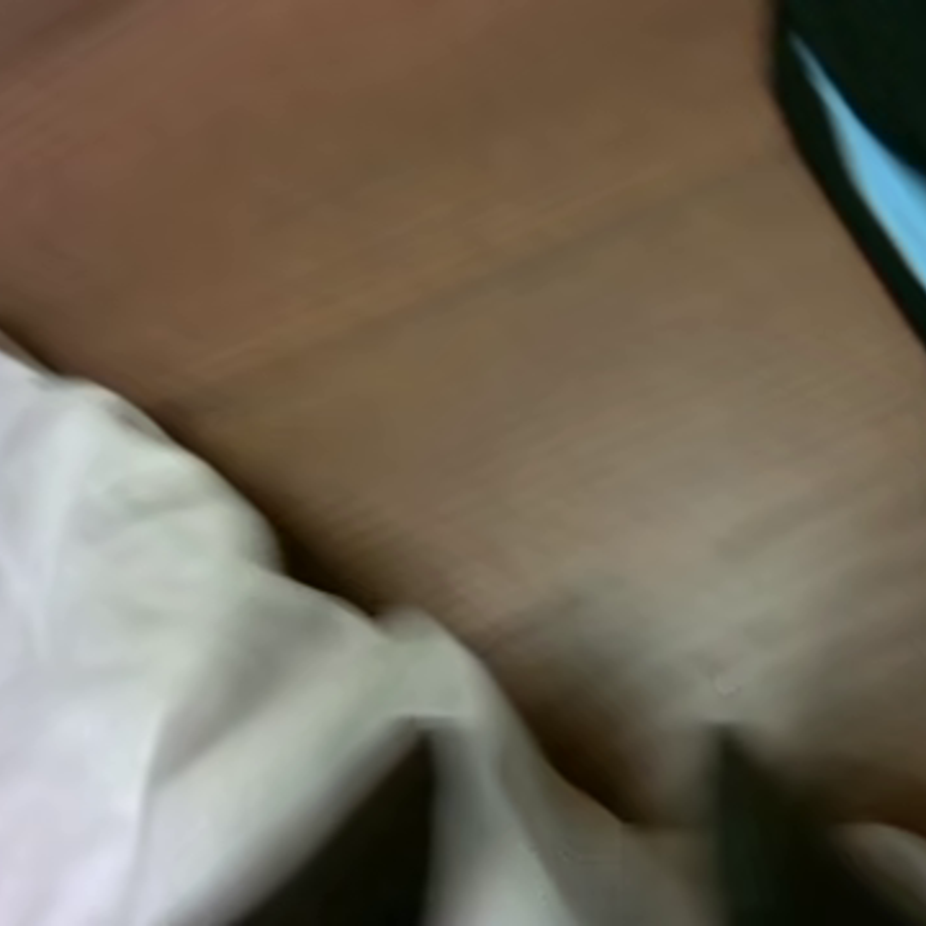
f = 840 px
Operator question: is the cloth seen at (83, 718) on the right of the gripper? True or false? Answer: false
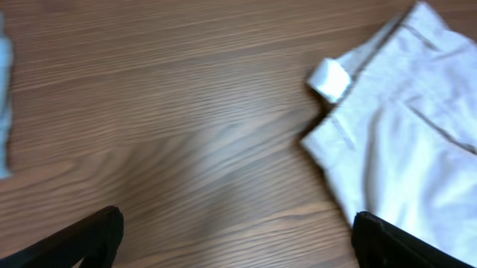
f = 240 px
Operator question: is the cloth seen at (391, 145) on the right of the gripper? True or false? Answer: true
